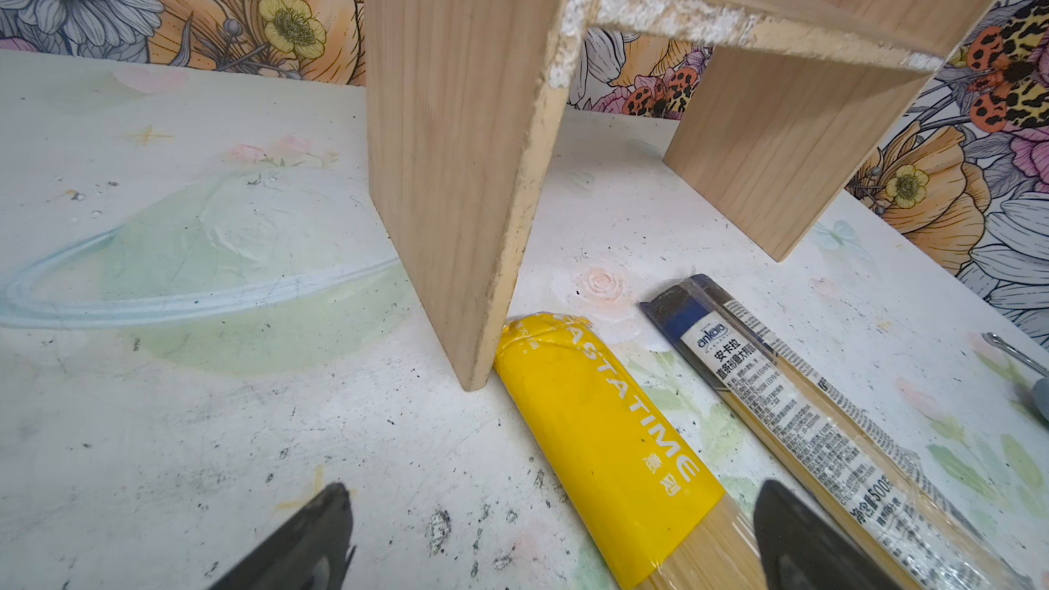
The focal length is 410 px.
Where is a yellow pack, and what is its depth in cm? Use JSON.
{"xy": [640, 484], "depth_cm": 21.6}
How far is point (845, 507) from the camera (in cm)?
25.4
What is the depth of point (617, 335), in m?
0.325
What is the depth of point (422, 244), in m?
0.266
